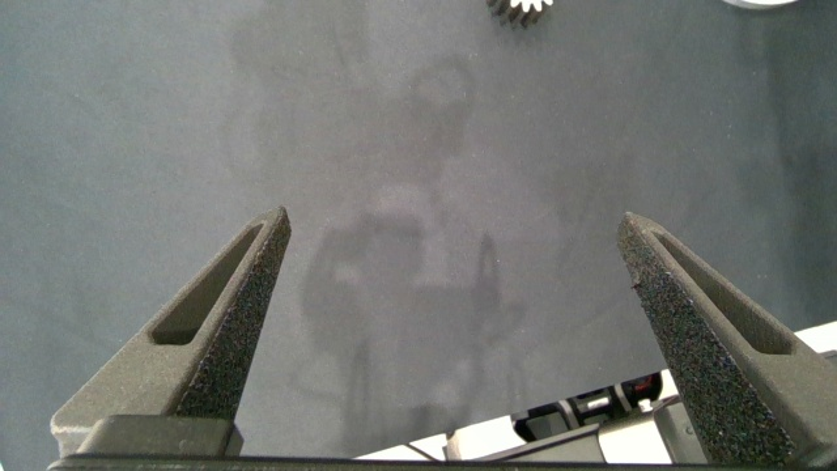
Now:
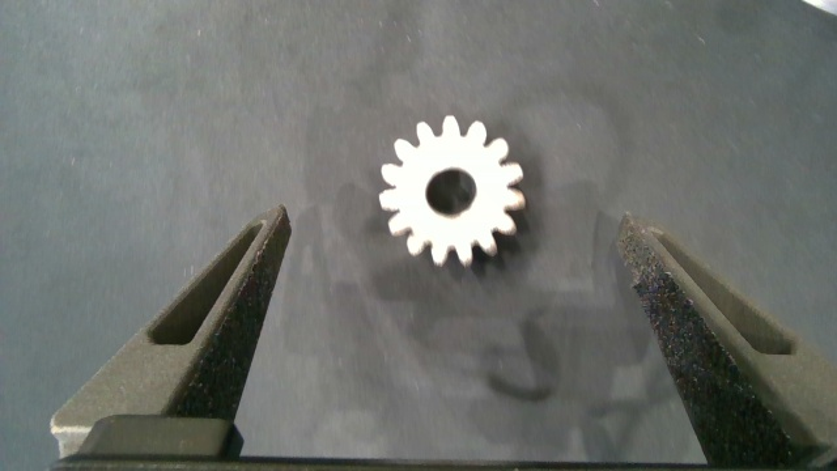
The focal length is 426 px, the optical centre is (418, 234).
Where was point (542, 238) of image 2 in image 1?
[552, 39]
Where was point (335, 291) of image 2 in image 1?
[440, 26]
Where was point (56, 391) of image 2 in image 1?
[251, 25]
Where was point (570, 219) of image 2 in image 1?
[568, 35]
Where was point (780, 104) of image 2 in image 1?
[673, 18]
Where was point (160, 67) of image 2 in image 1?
out of view
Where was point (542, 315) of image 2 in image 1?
[540, 80]
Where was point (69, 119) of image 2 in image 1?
out of view
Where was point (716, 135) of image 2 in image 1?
[643, 21]
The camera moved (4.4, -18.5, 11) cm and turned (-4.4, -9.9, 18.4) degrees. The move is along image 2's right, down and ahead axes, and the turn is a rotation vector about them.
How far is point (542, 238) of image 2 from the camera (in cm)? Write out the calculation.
Same point in image 1: (552, 39)
Lens distortion: small
Without the rotation = (552, 39) rotated by (4.4, 9.9, -18.4) degrees = (561, -64)
Shift in y = -64 - 238 = -302 px
Pixels from centre = -64 - 234 = -298 px
Depth = (focal length * move down - pixels from centre * move ahead) / shift = (426 * (-18.5) - (-298) * 11) / (-302) = (-7881 - (-3278)) / (-302) = -4603 / (-302) = 15.2 cm
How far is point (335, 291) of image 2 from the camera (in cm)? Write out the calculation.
Same point in image 1: (440, 26)
Lens distortion: small
Without the rotation = (440, 26) rotated by (4.4, 9.9, -18.4) degrees = (440, -26)
Shift in y = -26 - 291 = -317 px
Pixels from centre = -26 - 234 = -260 px
Depth = (focal length * move down - pixels from centre * move ahead) / shift = (426 * (-18.5) - (-260) * 11) / (-317) = (-7881 - (-2860)) / (-317) = -5021 / (-317) = 15.8 cm
